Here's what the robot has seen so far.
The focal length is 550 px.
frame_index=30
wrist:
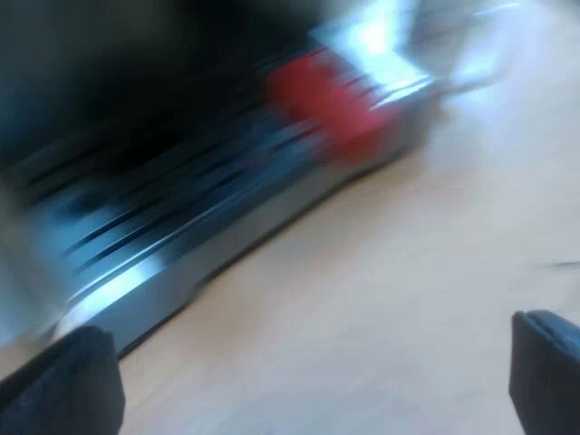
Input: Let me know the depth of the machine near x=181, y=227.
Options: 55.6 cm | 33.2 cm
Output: 33.2 cm
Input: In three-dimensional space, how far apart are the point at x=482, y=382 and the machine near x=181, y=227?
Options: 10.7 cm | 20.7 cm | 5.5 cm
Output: 20.7 cm
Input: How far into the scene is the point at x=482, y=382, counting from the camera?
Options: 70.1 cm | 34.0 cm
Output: 34.0 cm
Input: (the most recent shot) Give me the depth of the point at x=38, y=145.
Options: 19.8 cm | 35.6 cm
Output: 35.6 cm
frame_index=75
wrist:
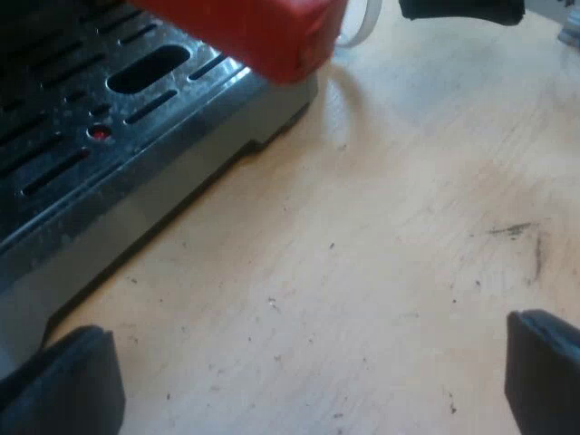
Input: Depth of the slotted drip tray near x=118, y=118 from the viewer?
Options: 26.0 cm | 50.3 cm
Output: 26.0 cm
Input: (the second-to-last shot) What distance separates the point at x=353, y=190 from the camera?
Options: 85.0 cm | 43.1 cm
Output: 43.1 cm
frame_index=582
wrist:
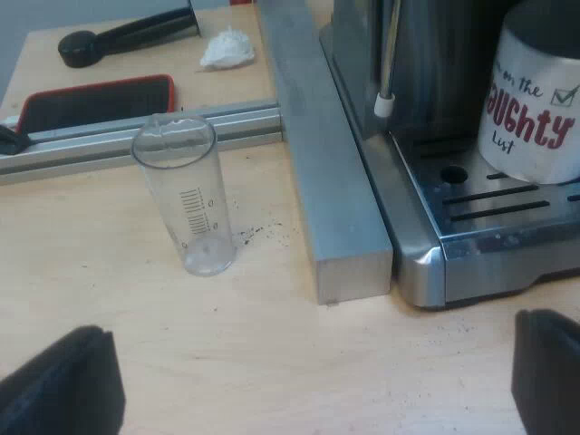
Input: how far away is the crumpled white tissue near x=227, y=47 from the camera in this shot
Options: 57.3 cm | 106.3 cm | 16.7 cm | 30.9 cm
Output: 57.3 cm
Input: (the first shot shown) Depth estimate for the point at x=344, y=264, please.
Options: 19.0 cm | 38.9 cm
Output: 38.9 cm
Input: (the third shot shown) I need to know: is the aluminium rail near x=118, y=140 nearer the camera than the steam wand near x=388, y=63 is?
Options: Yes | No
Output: No
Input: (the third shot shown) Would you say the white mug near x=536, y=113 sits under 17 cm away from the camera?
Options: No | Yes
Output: No
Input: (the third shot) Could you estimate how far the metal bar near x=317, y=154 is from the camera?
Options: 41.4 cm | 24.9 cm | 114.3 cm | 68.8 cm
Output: 41.4 cm
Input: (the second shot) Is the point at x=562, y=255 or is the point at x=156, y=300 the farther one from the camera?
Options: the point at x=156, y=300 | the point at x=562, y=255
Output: the point at x=562, y=255
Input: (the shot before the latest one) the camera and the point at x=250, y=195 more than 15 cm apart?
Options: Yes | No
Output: Yes
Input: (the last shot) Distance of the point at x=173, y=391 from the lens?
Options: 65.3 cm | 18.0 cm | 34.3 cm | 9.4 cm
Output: 34.3 cm
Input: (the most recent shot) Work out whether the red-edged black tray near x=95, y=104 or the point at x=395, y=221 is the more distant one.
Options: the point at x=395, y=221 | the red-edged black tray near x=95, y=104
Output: the red-edged black tray near x=95, y=104
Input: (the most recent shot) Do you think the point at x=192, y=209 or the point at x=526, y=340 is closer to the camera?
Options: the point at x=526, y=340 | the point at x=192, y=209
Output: the point at x=526, y=340
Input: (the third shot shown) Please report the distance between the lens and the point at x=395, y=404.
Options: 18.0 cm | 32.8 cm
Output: 32.8 cm
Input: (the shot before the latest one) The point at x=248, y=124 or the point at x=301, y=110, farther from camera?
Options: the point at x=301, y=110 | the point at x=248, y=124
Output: the point at x=301, y=110
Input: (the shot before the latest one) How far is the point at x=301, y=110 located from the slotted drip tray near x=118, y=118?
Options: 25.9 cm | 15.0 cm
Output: 15.0 cm
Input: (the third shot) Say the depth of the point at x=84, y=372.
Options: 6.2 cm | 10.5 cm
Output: 10.5 cm
